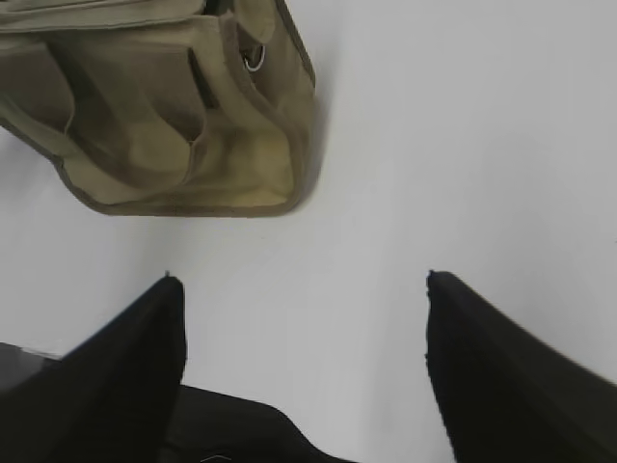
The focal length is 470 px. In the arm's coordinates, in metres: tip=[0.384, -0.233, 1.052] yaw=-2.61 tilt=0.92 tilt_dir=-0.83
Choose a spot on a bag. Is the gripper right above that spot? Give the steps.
Bag: at (174, 125)
Spot straight below the gripper: (396, 406)
Error right in the picture ~ -0.137 m
Error up in the picture ~ 0.191 m
Picture right, in the arm's axes = (cos(yaw), sin(yaw)) = (cos(-2.61), sin(-2.61)) = (-0.862, -0.507)
Picture up, in the arm's axes = (-sin(yaw), cos(yaw)) = (0.507, -0.862)
Move = error right * picture right + error up * picture up = -0.137 * (-0.862, -0.507) + 0.191 * (0.507, -0.862) = (0.215, -0.095) m
Target = tip + move = (0.384, -0.233) + (0.215, -0.095) = (0.599, -0.328) m
Distance to move = sqrt(0.215**2 + (-0.095)**2) = 0.235 m
Lined up (within 0.02 m)? 0.235 >= 0.02, so no
